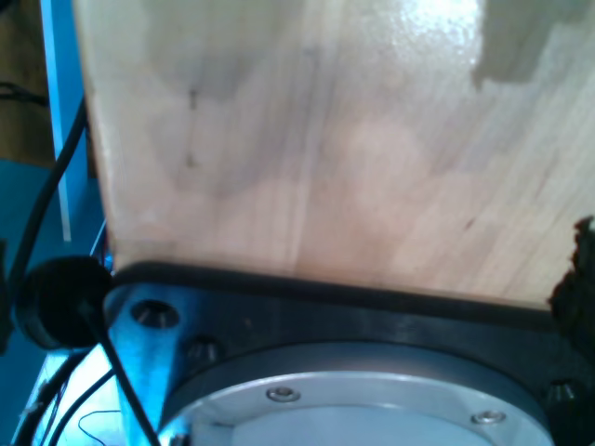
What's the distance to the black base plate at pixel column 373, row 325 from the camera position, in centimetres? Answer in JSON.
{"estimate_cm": 13.8}

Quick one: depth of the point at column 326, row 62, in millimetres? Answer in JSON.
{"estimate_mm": 96}

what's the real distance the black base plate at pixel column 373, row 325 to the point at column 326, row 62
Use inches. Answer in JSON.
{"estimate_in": 2.7}

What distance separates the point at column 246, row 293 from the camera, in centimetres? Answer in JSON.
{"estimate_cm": 13.3}

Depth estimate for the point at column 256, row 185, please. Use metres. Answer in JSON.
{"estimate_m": 0.116}

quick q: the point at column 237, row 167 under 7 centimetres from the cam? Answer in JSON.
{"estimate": false}

